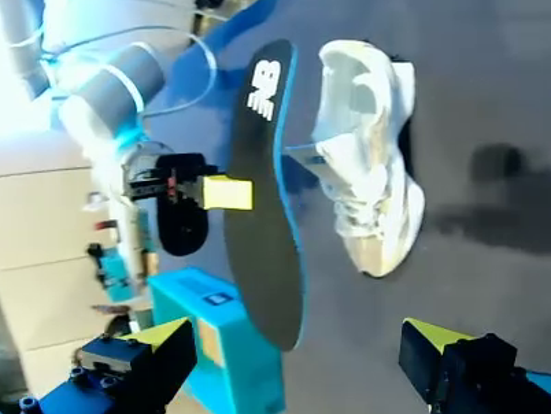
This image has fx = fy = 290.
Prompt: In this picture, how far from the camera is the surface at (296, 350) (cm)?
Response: I'd estimate 52.4 cm.

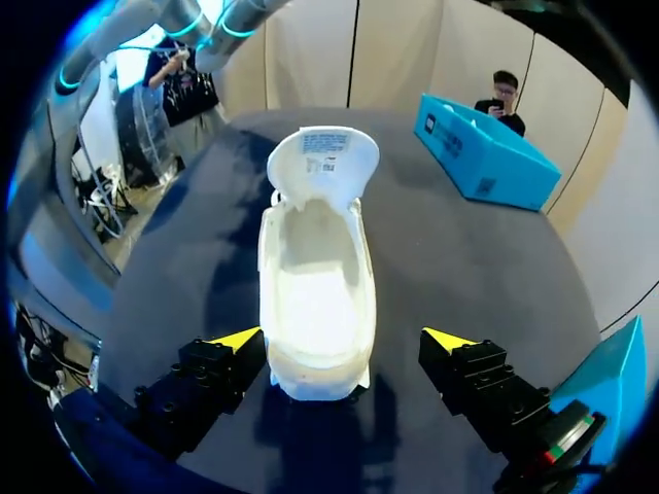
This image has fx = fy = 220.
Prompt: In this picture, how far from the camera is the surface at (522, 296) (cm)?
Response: I'd estimate 25.5 cm.

